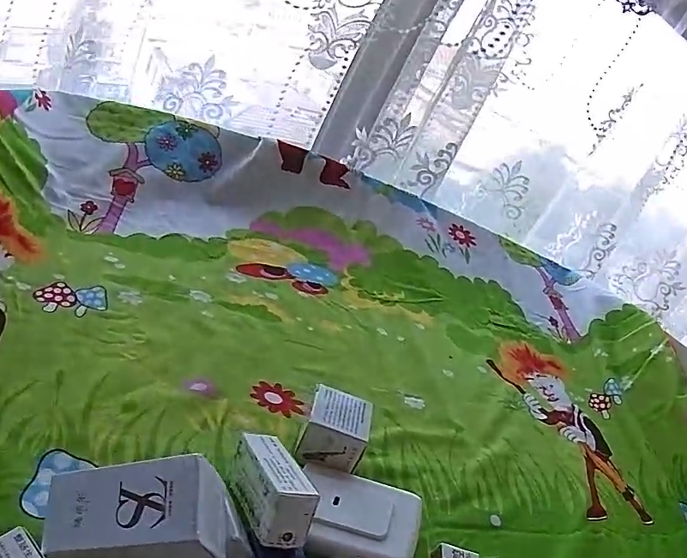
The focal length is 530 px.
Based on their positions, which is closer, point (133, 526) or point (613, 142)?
point (133, 526)

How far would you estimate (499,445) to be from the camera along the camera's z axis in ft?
1.422

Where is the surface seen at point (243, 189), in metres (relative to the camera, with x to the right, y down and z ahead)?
(-0.118, -0.110, 0.619)

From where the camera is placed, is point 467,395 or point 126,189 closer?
point 467,395

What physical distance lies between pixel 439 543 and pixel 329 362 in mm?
185

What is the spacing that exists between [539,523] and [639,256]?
684mm

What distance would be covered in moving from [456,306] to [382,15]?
16.44 inches

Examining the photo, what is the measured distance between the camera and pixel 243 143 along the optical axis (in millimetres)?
634

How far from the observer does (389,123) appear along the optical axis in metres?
0.723

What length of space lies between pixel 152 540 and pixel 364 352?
31.0 cm

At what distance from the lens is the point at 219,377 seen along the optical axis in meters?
0.376

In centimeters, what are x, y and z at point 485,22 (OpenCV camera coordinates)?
(18.1, -36.9, 65.9)

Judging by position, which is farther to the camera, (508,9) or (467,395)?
(508,9)

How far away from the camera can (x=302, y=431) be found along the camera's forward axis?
32.4 cm

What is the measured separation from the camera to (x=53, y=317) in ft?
1.187

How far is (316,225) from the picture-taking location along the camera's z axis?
63.5 cm

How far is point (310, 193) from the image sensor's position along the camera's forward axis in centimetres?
65.4
